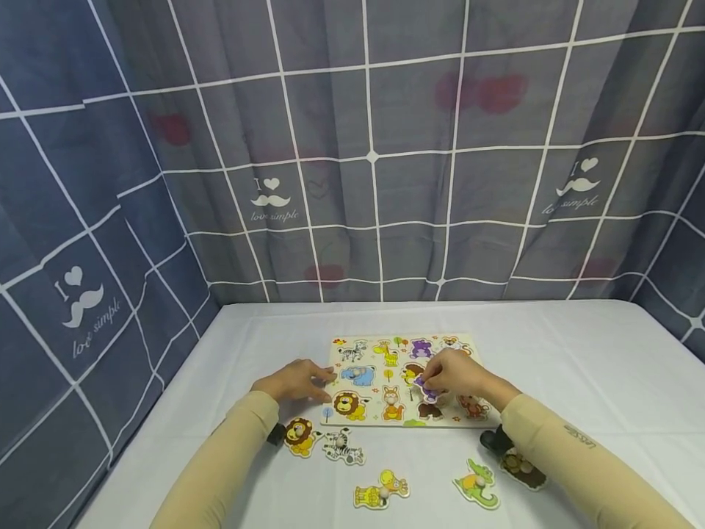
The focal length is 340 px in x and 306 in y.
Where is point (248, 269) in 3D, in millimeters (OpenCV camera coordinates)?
(-262, 13, 845)

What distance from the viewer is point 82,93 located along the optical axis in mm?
487

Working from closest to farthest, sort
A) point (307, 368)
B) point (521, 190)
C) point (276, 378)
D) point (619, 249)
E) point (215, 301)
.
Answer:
point (276, 378) → point (307, 368) → point (521, 190) → point (619, 249) → point (215, 301)

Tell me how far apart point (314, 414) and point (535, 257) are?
0.579 metres

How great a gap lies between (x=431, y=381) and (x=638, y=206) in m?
0.561

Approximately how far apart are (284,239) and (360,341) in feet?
1.014

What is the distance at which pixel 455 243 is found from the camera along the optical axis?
75.2 centimetres

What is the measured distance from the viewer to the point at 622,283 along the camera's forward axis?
31.75 inches

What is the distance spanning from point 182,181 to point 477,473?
2.607 feet

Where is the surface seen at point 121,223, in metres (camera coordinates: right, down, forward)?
(-0.397, -0.078, 0.563)

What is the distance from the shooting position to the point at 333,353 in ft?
2.357

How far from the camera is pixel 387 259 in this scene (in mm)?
801

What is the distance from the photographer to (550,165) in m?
0.630

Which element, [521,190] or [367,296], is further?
[367,296]

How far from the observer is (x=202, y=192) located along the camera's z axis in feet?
2.374

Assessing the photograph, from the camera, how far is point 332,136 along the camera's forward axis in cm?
63.3

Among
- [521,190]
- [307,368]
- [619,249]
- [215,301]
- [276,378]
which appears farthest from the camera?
[215,301]

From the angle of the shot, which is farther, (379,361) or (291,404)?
(379,361)

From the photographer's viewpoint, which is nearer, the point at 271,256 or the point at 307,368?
the point at 307,368

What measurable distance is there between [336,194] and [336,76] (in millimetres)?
235

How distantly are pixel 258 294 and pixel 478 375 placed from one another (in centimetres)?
59.7

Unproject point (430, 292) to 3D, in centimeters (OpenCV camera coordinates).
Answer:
(19.2, 7.6, 84.8)

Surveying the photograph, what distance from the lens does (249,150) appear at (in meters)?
0.676
